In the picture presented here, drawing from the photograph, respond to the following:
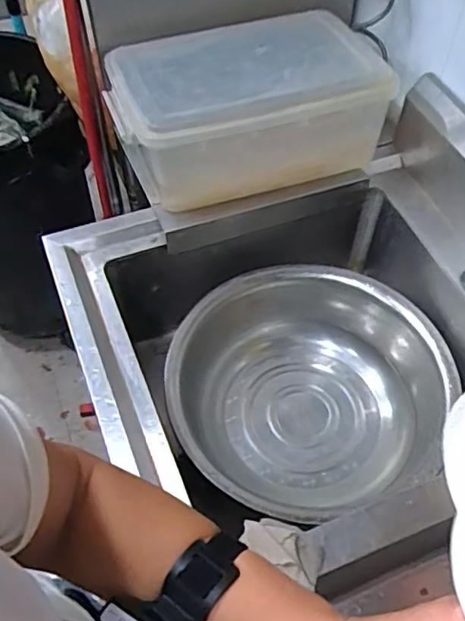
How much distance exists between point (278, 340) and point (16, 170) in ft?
2.231

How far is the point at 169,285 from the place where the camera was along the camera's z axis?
1.068 metres

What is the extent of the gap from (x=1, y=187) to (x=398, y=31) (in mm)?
884

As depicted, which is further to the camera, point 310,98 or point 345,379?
point 345,379

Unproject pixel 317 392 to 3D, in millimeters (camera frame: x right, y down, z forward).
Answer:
(161, 156, 1082)

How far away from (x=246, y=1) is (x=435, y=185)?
0.469 metres

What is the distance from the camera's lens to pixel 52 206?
1.390 metres

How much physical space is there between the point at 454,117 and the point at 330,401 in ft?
1.810

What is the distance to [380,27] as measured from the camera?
109.0 centimetres

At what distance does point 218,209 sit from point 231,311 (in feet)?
0.642

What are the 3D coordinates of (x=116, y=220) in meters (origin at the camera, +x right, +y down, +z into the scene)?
(-0.194, -0.148, 0.995)

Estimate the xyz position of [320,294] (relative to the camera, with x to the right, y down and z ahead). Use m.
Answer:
(0.166, -0.028, 1.089)

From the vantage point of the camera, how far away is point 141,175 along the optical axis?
42.42 inches

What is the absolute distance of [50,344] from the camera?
178.2cm

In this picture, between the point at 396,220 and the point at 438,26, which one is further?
the point at 396,220

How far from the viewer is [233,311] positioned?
1102 mm

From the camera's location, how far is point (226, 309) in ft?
3.598

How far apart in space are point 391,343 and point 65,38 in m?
0.810

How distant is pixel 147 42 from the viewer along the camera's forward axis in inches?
40.66

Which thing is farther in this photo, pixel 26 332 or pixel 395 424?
pixel 26 332

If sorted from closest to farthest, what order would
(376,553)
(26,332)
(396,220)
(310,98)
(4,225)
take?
(376,553) < (310,98) < (396,220) < (4,225) < (26,332)

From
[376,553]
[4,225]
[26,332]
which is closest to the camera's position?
[376,553]

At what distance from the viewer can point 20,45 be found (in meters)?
1.409
